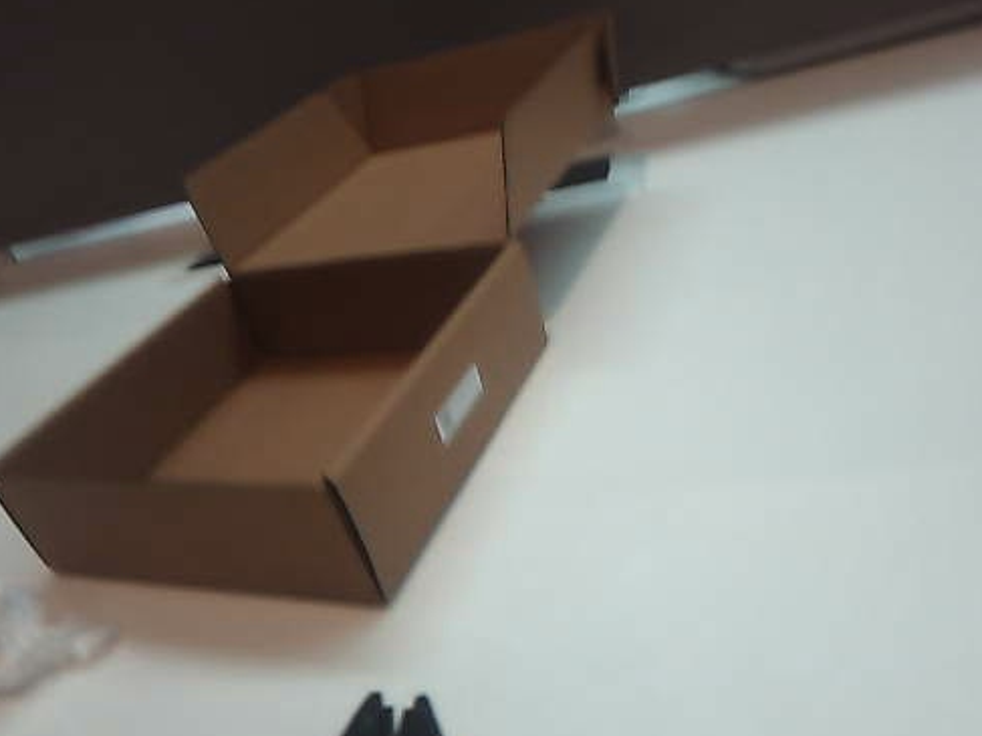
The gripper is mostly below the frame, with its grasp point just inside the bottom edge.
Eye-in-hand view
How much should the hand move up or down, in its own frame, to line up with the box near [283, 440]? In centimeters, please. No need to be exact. down: 20 cm
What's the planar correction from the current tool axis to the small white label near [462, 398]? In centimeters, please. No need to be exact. left: 1 cm and down: 14 cm
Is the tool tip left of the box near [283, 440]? no
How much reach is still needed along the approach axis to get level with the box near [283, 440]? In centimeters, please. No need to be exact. 33 cm
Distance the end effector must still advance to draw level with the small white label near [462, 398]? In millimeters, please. 276 mm
